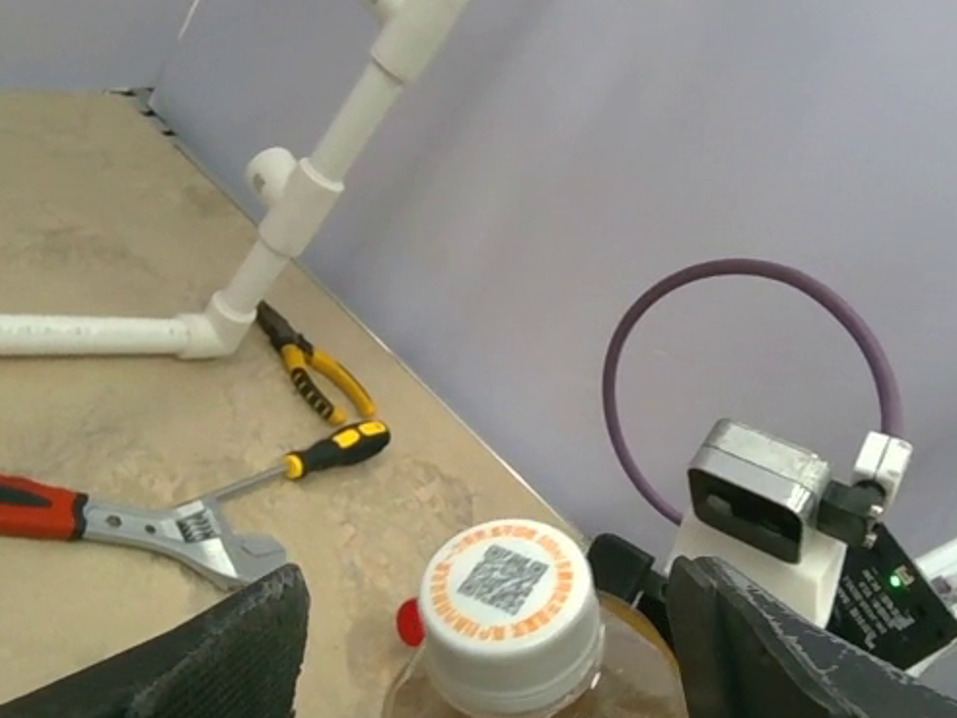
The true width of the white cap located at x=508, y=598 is 29 mm.
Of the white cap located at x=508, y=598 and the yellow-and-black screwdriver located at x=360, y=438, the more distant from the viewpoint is the yellow-and-black screwdriver.
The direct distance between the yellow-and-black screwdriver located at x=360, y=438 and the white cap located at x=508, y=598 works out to 533 mm.
